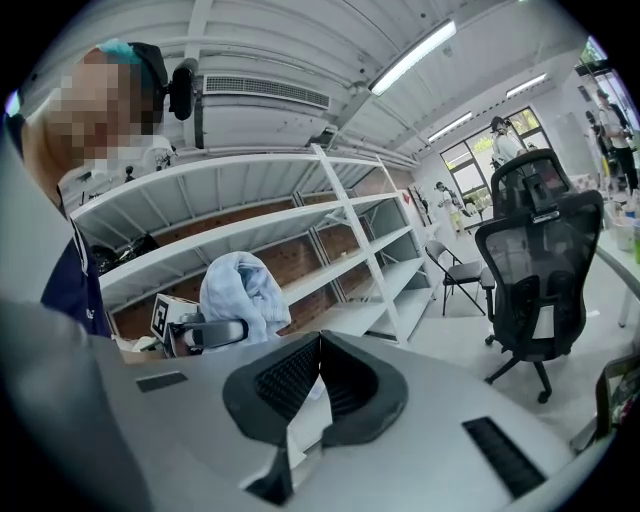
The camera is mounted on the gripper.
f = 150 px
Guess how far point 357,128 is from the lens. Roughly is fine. About 2.1 m.
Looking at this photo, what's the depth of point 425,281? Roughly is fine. About 1.7 m.
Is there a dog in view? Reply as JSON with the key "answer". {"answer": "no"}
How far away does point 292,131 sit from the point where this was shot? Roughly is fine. About 1.4 m.
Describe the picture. A fisheye view from a gripper shows a bright white room with mostly empty shelves, a bundled pale blue cloth, chairs, a person close by on the left and other people in the background.
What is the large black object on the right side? A mesh-backed office chair
